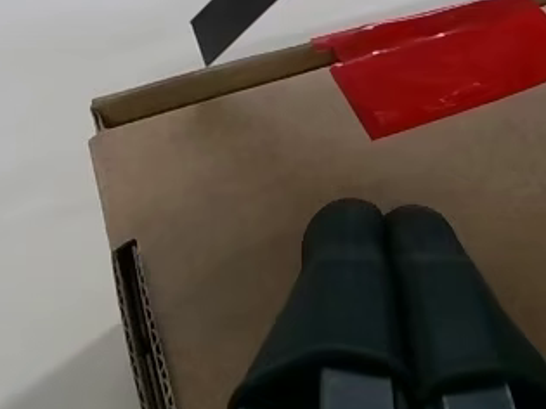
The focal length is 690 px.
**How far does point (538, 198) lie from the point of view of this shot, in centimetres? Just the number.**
11.2

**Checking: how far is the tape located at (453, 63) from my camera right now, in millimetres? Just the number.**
138

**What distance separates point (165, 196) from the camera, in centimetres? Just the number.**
12.3

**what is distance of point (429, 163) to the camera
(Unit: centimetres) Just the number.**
12.0

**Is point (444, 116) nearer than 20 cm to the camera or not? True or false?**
True.

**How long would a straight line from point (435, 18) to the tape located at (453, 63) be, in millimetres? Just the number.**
16

